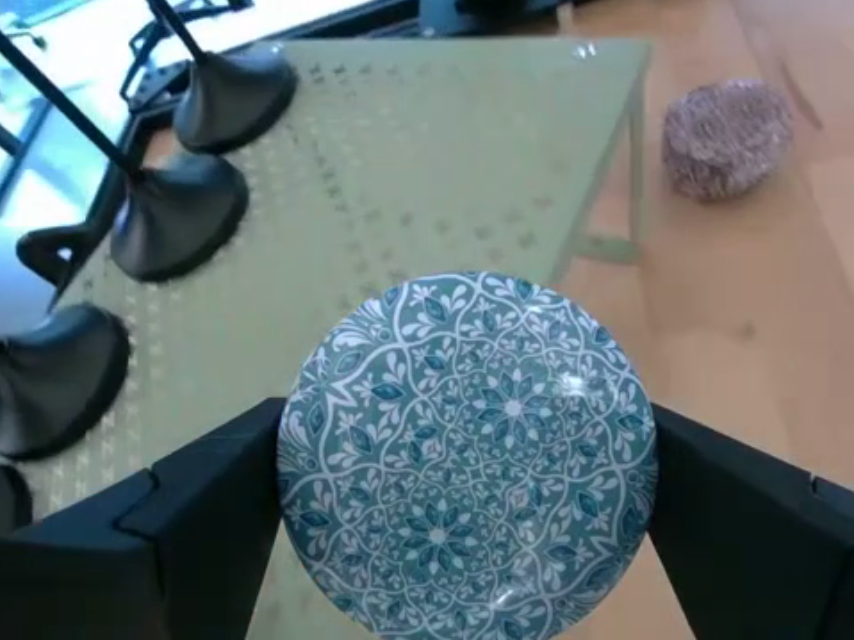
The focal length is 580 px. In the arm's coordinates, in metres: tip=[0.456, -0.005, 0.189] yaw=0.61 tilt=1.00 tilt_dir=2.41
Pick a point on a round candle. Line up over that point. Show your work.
Round candle: at (473, 409)
Spot straight below the gripper: (458, 425)
Offset right in the image: about 0.007 m
Offset up in the image: about -0.006 m, after correcting for the viewing angle (in raw pixels, the point is above the landing spot)
Image right, in the arm's axes = (cos(yaw), sin(yaw)) = (cos(0.61), sin(0.61)) = (0.820, 0.573)
Image up, in the arm's axes = (-sin(yaw), cos(yaw)) = (-0.573, 0.820)
Move = offset right * image right + offset up * image up = 0.007 * (0.820, 0.573) + (-0.006) * (-0.573, 0.820) = (0.009, -0.001) m
Goal = tip + move = (0.456, -0.005) + (0.009, -0.001) = (0.465, -0.006) m
Length of the move = sqrt(0.009^2 + (-0.001)^2) = 0.009 m
Lined up before the move (within 0.02 m)? 0.009 < 0.02, so yes
